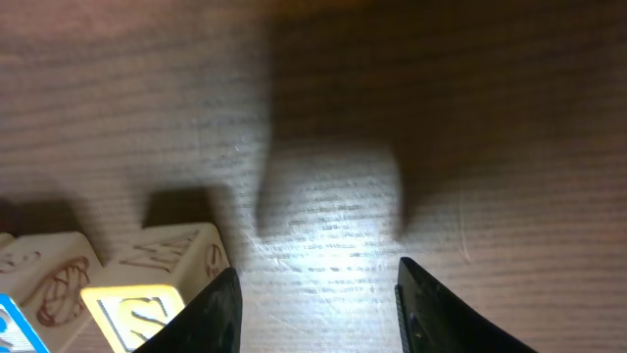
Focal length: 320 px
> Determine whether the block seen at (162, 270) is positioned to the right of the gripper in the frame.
no
